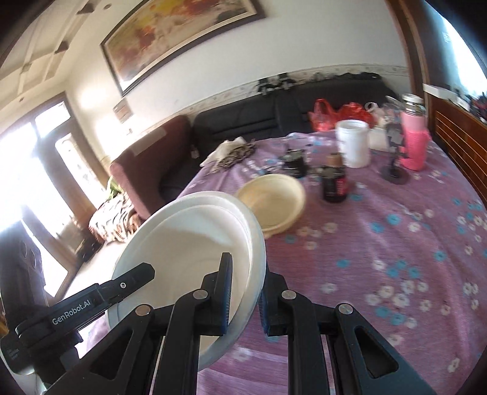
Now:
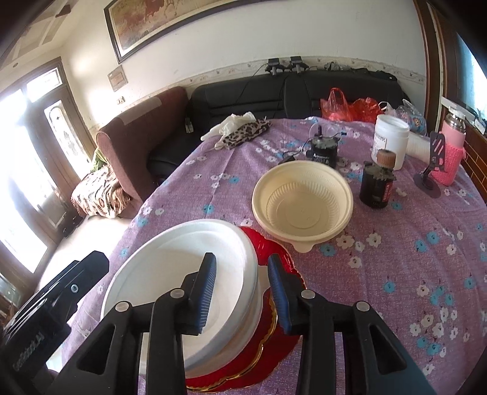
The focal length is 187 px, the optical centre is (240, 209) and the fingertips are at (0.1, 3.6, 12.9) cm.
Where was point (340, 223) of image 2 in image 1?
[291, 216]
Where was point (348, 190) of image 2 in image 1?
[301, 192]
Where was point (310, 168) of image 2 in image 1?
[275, 179]
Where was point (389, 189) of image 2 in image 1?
[344, 184]
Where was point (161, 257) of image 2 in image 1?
[159, 241]
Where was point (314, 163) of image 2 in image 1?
[277, 174]
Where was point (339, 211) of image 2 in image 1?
[292, 208]
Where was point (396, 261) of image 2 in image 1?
[350, 242]
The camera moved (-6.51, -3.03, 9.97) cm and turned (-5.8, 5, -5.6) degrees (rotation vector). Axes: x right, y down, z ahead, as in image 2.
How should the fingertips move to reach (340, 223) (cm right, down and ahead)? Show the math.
Match in image 1: (291, 216)
Lens distortion: too large to triangulate
Estimated depth ≈ 20.9 cm
Right of the camera ≈ 12.5 cm
Down from the camera ≈ 1.7 cm
Offset = (right, down, depth) − fingertips = (12.5, 1.7, 20.9) − (0.1, 3.6, 12.9) = (12.4, -1.9, 8.0) cm
Is that point where the fingertips would close? no
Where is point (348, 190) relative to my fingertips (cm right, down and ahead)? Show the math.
Match in image 1: (301, 192)
Lens distortion: too large to triangulate
Estimated depth ≈ 23.1 cm
Right of the camera ≈ 15.3 cm
Down from the camera ≈ -2.7 cm
Offset = (right, down, depth) − fingertips = (15.3, -2.7, 23.1) − (0.1, 3.6, 12.9) = (15.2, -6.3, 10.2) cm
Is that point where the fingertips would close? no
